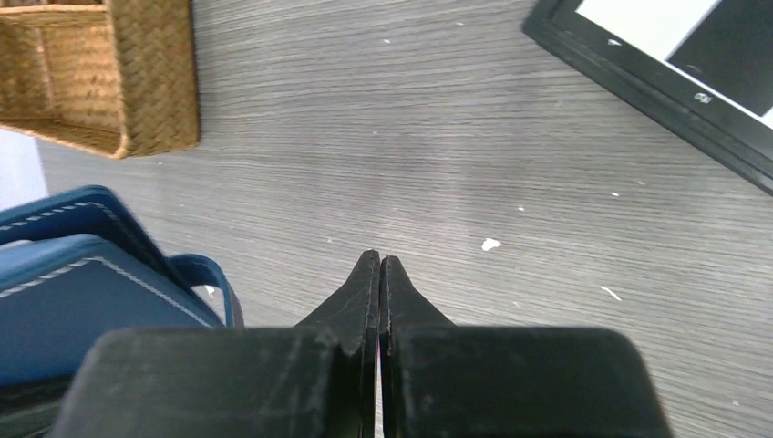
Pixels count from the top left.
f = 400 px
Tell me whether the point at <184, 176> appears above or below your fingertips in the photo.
Above
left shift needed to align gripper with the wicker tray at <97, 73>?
Yep
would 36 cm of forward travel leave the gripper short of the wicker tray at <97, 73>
Nope
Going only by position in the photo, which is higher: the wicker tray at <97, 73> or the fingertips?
The wicker tray at <97, 73>
